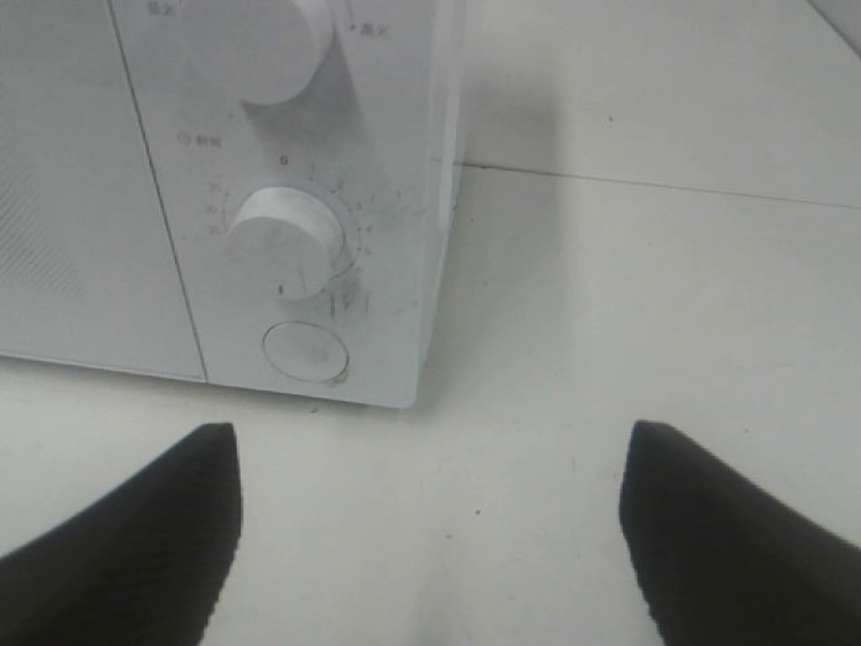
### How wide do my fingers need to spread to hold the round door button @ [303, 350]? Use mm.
34

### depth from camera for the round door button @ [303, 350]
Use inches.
10.8

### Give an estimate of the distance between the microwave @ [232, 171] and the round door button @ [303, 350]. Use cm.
8.3

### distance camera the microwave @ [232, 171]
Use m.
0.222

